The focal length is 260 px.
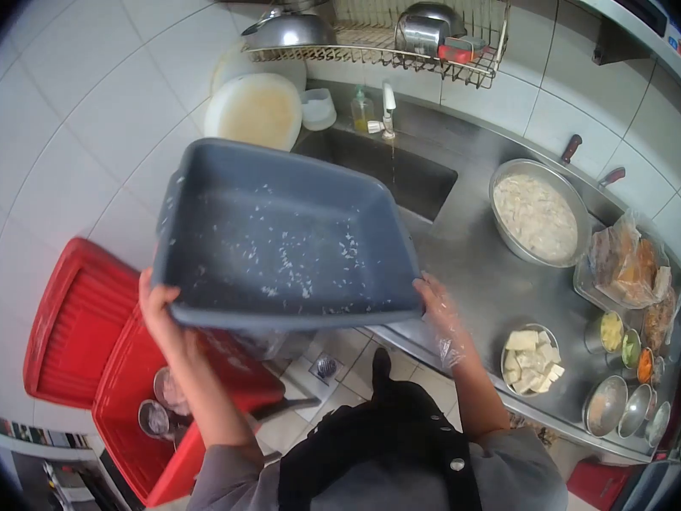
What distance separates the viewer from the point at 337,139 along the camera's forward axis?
3.689 ft

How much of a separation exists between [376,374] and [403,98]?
1261mm

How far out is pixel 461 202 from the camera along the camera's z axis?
73.6 cm

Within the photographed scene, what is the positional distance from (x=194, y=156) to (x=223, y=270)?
24.4 centimetres

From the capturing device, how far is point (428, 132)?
0.811 metres

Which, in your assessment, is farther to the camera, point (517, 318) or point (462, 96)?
point (462, 96)

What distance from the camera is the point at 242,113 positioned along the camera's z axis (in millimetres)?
680

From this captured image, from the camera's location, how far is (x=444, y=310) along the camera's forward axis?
0.442 m

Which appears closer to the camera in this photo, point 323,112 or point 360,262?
point 360,262

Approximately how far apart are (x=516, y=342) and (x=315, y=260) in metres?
0.513

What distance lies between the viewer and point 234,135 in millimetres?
695

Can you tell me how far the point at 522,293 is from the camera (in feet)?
2.015

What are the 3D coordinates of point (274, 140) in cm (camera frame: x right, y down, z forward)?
(-22.6, -39.0, 81.4)

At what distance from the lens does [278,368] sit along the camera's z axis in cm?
135.2

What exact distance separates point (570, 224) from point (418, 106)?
25.82 inches

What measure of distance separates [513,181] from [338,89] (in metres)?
0.723

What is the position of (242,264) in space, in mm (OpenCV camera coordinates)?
(-199, 19, 505)

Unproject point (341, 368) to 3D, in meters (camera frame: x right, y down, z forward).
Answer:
(0.007, 0.638, 1.379)

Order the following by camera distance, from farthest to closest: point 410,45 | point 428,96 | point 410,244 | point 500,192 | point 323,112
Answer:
point 323,112 → point 428,96 → point 500,192 → point 410,244 → point 410,45

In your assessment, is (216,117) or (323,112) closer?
(216,117)

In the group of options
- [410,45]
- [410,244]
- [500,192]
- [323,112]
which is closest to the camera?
[410,45]

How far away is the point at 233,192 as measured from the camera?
555mm

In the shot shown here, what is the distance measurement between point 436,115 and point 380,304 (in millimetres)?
669
